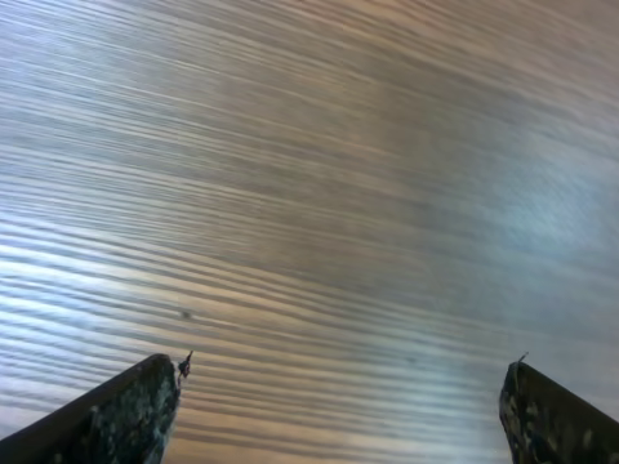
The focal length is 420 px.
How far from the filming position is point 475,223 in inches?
8.73

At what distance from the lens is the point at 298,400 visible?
0.812 feet

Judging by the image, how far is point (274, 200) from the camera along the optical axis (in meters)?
0.206

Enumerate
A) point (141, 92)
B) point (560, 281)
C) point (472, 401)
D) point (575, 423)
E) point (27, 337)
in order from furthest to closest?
point (472, 401), point (560, 281), point (27, 337), point (141, 92), point (575, 423)

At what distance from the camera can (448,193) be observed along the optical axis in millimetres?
214

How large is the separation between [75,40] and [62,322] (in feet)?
0.432

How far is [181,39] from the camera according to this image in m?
0.179

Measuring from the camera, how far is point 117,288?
0.698ft

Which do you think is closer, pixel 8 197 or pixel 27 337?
pixel 8 197

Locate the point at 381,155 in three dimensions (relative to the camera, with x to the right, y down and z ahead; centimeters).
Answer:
(3.5, -3.8, 20.4)

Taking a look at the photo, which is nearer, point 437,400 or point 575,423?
point 575,423

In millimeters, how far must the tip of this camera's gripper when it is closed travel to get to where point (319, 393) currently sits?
165

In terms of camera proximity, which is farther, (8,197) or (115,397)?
(8,197)

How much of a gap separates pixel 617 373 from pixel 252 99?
0.298m

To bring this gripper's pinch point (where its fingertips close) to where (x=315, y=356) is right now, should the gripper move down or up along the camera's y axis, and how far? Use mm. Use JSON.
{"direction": "down", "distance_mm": 37}

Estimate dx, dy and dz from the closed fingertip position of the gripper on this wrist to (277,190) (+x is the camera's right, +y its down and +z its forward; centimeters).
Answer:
(-2.2, -5.4, 11.0)

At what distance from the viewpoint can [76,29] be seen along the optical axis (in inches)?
6.88

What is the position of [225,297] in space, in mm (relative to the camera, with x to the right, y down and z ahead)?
(-43, 34, 220)

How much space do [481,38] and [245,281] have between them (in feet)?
0.544

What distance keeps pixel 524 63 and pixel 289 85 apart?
0.379 feet

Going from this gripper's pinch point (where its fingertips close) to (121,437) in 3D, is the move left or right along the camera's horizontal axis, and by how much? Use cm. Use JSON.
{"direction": "left", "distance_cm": 4.1}

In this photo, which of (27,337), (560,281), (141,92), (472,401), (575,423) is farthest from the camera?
(472,401)

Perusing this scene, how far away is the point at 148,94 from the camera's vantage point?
18.5 cm

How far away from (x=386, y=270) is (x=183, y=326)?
111mm

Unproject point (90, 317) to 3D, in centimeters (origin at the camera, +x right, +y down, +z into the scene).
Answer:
(-10.8, 4.3, 21.6)

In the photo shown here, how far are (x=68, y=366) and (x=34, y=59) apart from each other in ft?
0.483

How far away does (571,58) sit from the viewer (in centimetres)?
19.8
